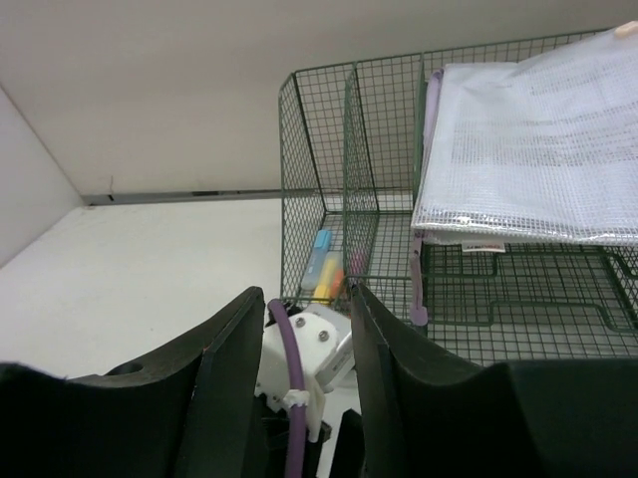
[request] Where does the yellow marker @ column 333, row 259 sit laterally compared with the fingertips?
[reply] 2.5 centimetres right, more or less.
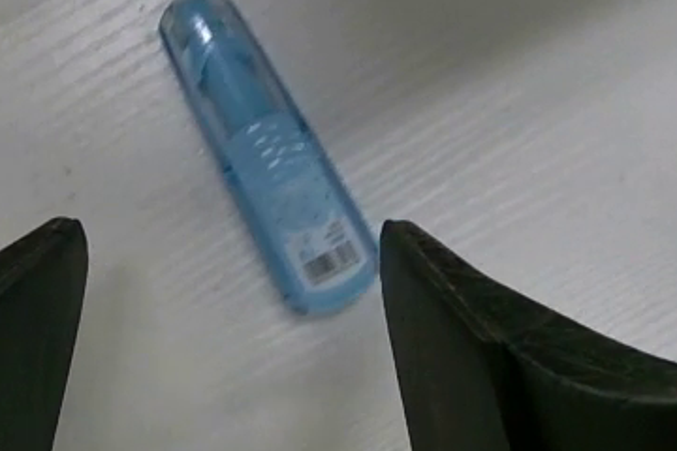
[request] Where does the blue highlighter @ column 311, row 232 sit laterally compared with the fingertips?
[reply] 1.8 centimetres right, more or less.
